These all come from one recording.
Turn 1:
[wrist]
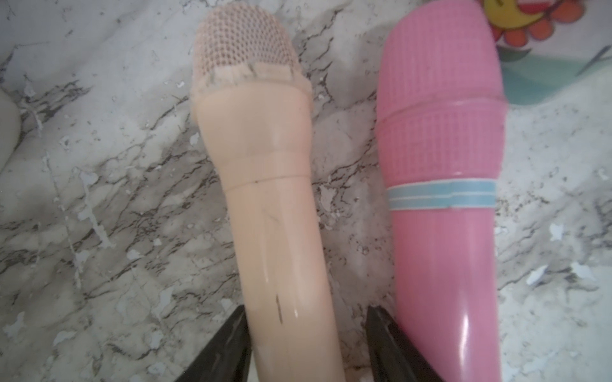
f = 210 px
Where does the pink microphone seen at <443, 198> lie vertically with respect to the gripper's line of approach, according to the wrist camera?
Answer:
up by 5.4 cm
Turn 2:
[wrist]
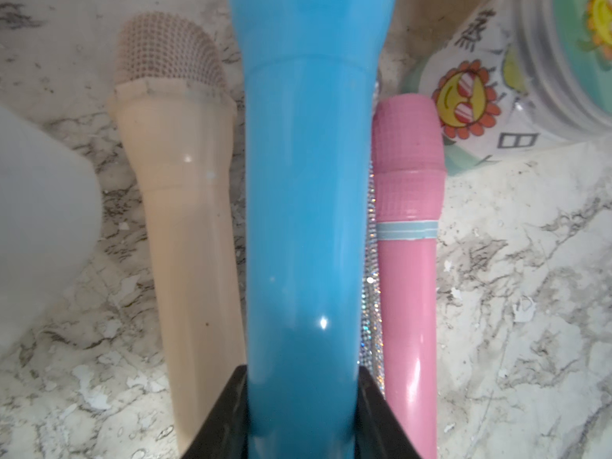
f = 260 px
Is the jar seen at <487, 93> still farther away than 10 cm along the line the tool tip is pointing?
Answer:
no
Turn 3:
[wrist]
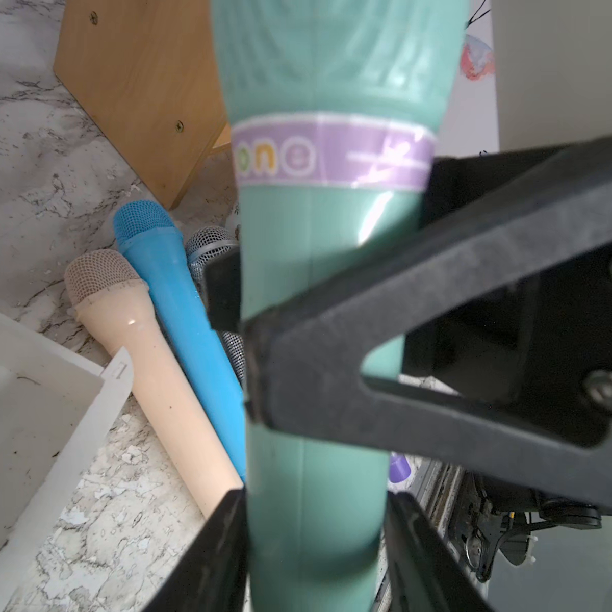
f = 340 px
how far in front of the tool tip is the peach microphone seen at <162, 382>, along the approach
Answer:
12.1 cm
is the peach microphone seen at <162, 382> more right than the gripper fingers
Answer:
no
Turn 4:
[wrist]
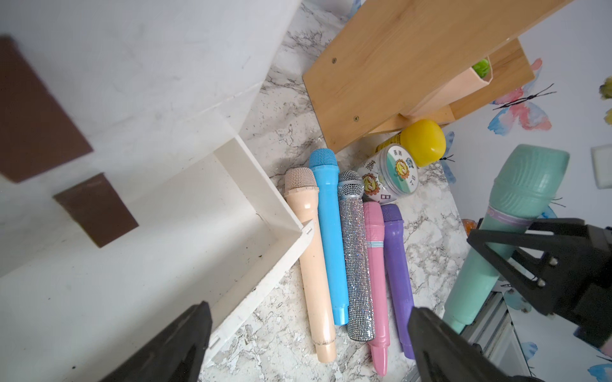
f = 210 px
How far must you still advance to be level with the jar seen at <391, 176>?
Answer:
23.2 cm
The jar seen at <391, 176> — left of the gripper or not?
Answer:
no
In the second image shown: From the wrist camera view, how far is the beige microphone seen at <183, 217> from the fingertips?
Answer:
7.1 cm
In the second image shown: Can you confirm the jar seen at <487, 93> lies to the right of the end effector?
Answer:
yes
